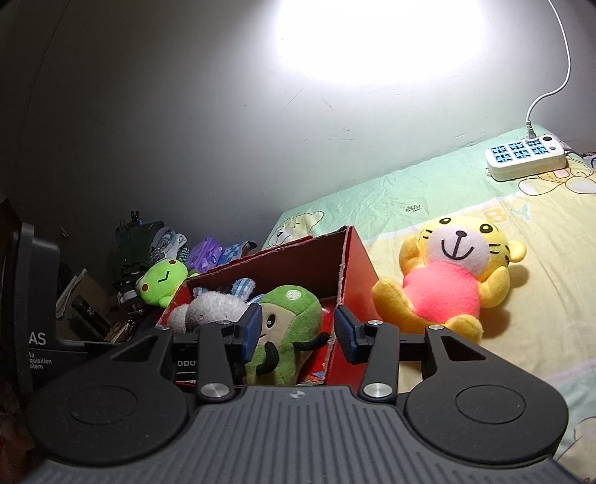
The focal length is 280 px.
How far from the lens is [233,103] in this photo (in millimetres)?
652

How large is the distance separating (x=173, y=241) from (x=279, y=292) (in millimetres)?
690

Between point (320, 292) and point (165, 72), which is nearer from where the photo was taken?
point (320, 292)

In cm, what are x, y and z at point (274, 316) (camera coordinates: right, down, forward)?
(-2.5, 7.3, 26.9)

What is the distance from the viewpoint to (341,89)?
22.60 inches

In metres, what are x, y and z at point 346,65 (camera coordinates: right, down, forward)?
(0.106, -0.402, 0.535)

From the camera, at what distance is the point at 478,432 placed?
1.47 inches

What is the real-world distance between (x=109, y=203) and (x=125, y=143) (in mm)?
356

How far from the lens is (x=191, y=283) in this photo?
1.398ft

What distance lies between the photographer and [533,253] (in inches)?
10.50

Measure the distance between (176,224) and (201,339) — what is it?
1007mm

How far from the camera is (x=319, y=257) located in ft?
1.108

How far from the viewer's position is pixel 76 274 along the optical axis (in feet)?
3.406

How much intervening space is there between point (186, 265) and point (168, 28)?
687 millimetres

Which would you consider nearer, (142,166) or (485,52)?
(485,52)

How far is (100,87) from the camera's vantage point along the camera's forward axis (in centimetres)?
66.9

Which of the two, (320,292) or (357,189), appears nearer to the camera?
(320,292)

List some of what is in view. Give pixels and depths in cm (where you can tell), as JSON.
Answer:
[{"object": "red box", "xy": [354, 276], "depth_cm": 26.1}, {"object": "green plush", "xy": [287, 328], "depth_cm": 26.0}, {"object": "yellow tiger", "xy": [451, 283], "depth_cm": 24.6}, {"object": "bed", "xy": [540, 298]}]
